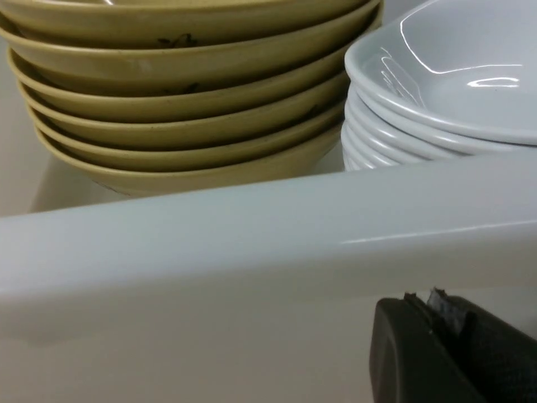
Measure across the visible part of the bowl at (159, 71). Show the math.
Real size ~ 14.8 cm
Edge pixels: (17, 53), (342, 46)
Apparent size = sqrt((342 - 17)**2 + (53 - 46)**2) = 325 px
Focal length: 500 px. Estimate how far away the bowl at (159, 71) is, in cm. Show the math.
Distance from the camera = focal length * real size / apparent size = 500 * 14.8 / 325 = 22.8 cm
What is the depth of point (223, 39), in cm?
20.8
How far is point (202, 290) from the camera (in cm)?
11.6
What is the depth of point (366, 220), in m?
0.116
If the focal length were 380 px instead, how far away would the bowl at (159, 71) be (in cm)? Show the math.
Distance from the camera = focal length * real size / apparent size = 380 * 14.8 / 325 = 17.3 cm
